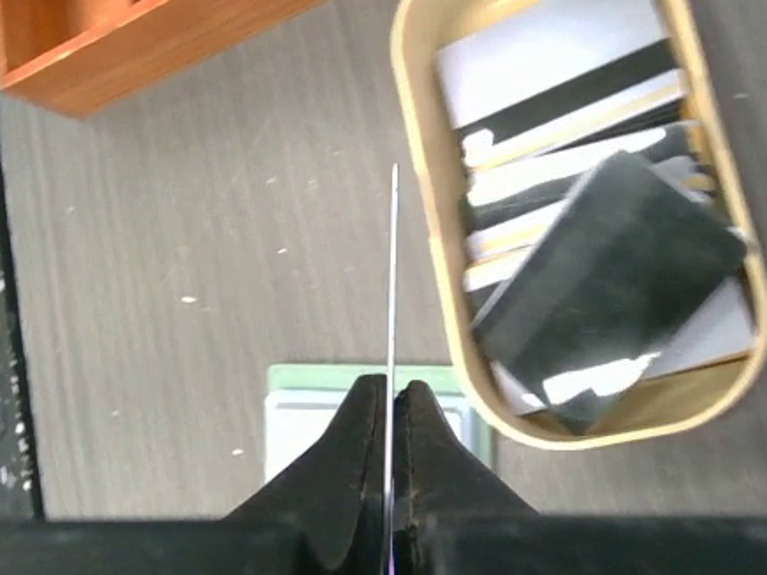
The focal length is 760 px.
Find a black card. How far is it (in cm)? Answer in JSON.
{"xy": [628, 264], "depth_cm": 24.8}
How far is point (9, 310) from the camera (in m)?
0.428
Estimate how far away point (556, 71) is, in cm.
29.1
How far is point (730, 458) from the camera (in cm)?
26.6
